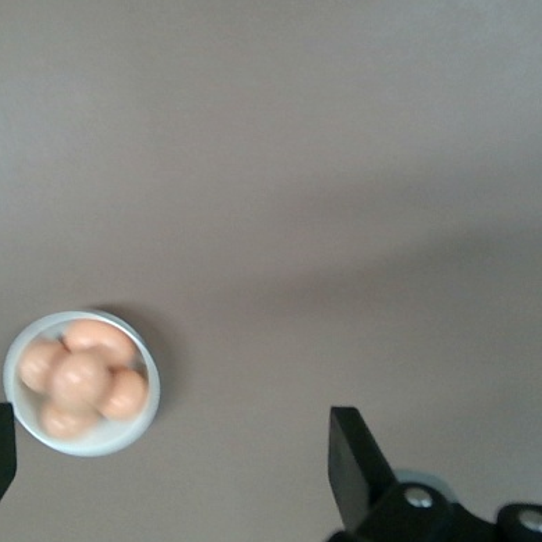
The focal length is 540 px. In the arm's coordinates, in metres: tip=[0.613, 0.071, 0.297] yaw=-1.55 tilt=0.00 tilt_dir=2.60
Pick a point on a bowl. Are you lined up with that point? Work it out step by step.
Bowl: pixel (111, 435)
Spot straight below the gripper: (196, 251)
Offset right in the picture ≈ -0.072 m
Offset up in the picture ≈ -0.147 m
Picture right, in the arm's axes = (cos(yaw), sin(yaw)) = (cos(-1.55), sin(-1.55)) = (0.021, -1.000)
Picture up, in the arm's axes = (-sin(yaw), cos(yaw)) = (1.000, 0.021)
Move = offset right × picture right + offset up × picture up = -0.072 × (0.021, -1.000) + (-0.147) × (1.000, 0.021) = (-0.149, 0.069) m
Target = tip + move = (0.613, 0.071) + (-0.149, 0.069) = (0.464, 0.140) m
Length of the move = √((-0.149)² + 0.069²) = 0.164 m
Lined up (within 0.02 m)? 0.164 ≥ 0.02, so no
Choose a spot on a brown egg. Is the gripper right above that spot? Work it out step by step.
Brown egg: pixel (86, 332)
Spot straight below the gripper: (196, 251)
Offset right in the picture ≈ -0.087 m
Offset up in the picture ≈ -0.057 m
Picture right, in the arm's axes = (cos(yaw), sin(yaw)) = (cos(-1.55), sin(-1.55)) = (0.021, -1.000)
Picture up, in the arm's axes = (-sin(yaw), cos(yaw)) = (1.000, 0.021)
Move = offset right × picture right + offset up × picture up = -0.087 × (0.021, -1.000) + (-0.057) × (1.000, 0.021) = (-0.059, 0.086) m
Target = tip + move = (0.613, 0.071) + (-0.059, 0.086) = (0.554, 0.157) m
Length of the move = √((-0.059)² + 0.086²) = 0.104 m
Lined up (within 0.02 m)? 0.104 ≥ 0.02, so no
